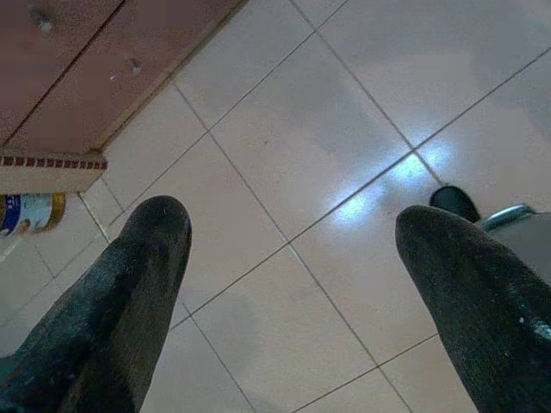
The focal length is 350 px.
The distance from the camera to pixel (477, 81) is 57.6 cm.
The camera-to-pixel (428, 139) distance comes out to 60.3 cm.
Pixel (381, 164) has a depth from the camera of 63.0 cm.
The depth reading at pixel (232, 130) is 72.2 cm.
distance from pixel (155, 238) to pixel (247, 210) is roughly 64.4 cm
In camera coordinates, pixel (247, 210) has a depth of 72.1 cm.
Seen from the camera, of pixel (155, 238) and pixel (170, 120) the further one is pixel (170, 120).
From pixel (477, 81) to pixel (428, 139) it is 12.0 cm.
